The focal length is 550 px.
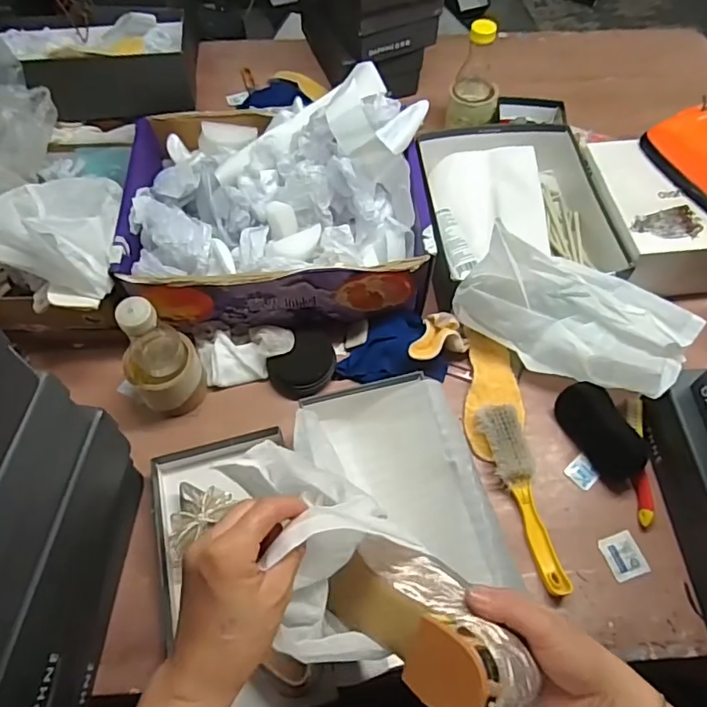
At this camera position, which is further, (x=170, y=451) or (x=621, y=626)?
(x=170, y=451)

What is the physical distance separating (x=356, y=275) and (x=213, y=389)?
0.255 m

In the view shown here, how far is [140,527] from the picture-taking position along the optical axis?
665mm

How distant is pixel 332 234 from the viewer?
0.736 metres

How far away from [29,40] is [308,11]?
1.710 ft

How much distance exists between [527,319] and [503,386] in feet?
0.314

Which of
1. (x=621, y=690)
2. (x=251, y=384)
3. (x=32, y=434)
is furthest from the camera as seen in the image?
(x=251, y=384)

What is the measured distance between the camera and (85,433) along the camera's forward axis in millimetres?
518

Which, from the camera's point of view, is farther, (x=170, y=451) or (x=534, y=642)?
(x=170, y=451)

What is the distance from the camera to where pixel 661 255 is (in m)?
0.758

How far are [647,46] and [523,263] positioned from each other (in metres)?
0.720

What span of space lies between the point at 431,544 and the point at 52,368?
1.938 feet

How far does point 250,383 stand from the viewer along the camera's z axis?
75.8 centimetres

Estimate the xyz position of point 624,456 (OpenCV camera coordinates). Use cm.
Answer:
(33.7, 12.8, 68.2)

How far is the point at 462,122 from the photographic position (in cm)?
95.0

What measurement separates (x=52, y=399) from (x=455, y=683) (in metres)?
0.380

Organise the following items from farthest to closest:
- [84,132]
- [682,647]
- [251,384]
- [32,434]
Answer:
[84,132] → [251,384] → [682,647] → [32,434]

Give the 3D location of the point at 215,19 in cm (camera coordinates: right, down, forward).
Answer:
(-59.8, -144.4, 236.9)

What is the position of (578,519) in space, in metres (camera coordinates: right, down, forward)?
(0.273, 0.201, 0.666)

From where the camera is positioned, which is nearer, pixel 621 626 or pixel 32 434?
pixel 32 434

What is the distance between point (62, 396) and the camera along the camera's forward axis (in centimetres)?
47.5

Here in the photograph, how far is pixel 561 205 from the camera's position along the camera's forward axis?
0.899m

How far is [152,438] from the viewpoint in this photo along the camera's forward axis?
2.312ft
